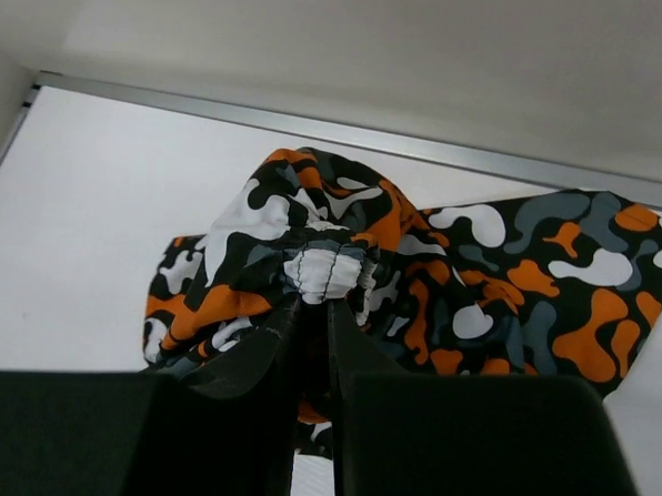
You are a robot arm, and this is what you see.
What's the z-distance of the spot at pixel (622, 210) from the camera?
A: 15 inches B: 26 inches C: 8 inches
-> A
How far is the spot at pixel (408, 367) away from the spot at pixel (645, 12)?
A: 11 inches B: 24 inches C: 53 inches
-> A
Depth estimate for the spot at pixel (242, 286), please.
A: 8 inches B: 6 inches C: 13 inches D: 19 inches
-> B
